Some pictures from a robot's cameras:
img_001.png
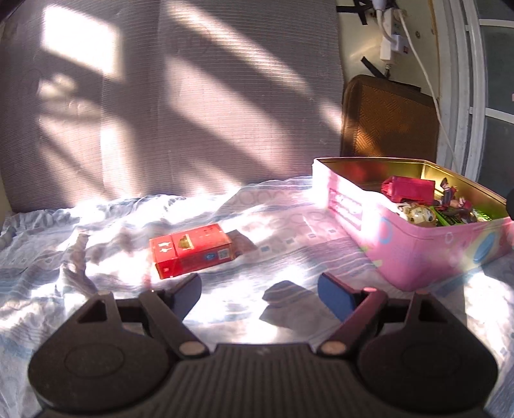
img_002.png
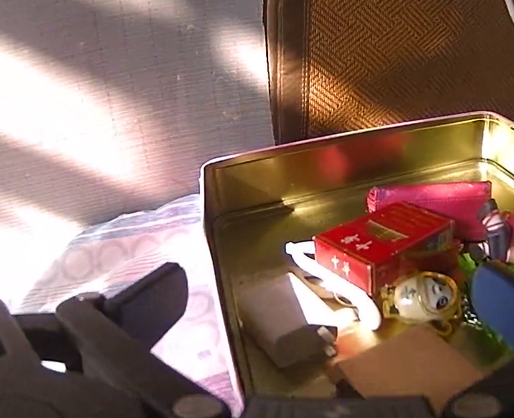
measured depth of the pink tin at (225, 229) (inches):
17.1
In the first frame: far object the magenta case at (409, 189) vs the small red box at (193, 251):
magenta case
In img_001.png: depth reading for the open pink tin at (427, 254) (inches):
7.3
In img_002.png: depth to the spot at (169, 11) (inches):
15.0
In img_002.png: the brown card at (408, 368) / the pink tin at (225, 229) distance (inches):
9.1
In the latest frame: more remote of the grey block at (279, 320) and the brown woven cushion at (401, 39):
brown woven cushion
